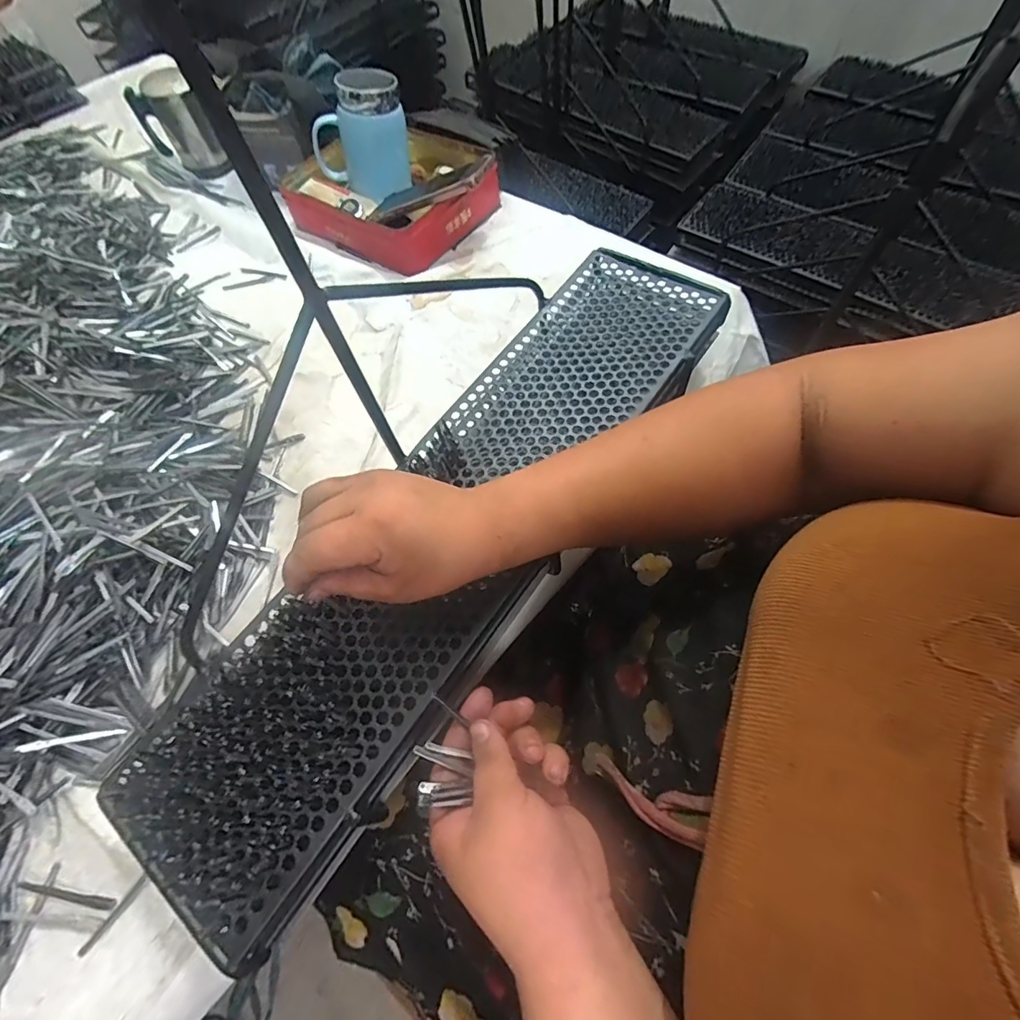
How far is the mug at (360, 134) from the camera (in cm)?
64.3
